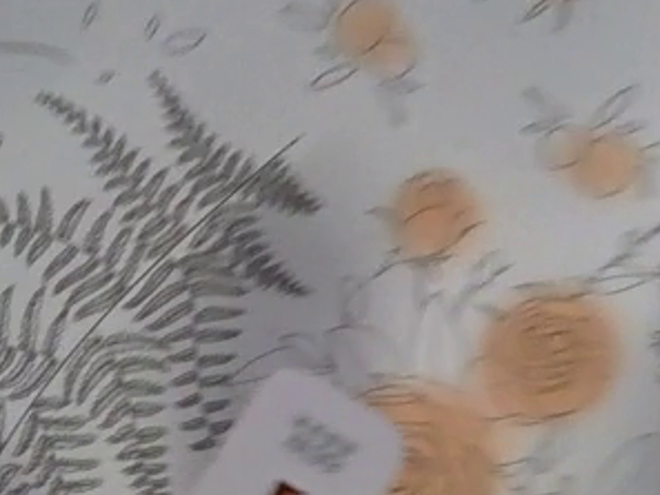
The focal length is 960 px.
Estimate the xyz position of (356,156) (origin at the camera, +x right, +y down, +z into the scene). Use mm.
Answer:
(6, -20, 216)

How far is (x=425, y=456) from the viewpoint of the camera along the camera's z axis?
0.21 meters

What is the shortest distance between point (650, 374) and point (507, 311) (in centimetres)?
3.3

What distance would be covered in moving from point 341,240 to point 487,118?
42mm

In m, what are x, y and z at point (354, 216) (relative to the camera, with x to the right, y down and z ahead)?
(0.006, -0.006, 0.215)

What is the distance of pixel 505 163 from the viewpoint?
210mm

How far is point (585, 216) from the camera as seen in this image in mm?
206

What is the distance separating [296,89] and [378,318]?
0.05 metres

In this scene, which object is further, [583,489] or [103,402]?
[103,402]

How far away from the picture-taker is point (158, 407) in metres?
0.22

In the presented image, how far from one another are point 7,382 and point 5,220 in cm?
3.9

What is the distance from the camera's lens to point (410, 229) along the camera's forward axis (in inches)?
8.39

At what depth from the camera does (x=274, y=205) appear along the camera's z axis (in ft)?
0.72

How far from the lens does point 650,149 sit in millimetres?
205

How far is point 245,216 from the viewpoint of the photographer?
8.66 inches

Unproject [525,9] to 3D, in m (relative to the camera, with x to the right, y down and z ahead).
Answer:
(0.042, -0.050, 0.211)

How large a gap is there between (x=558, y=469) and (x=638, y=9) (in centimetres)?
10.0

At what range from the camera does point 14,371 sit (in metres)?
0.23

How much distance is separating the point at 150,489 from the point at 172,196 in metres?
0.07
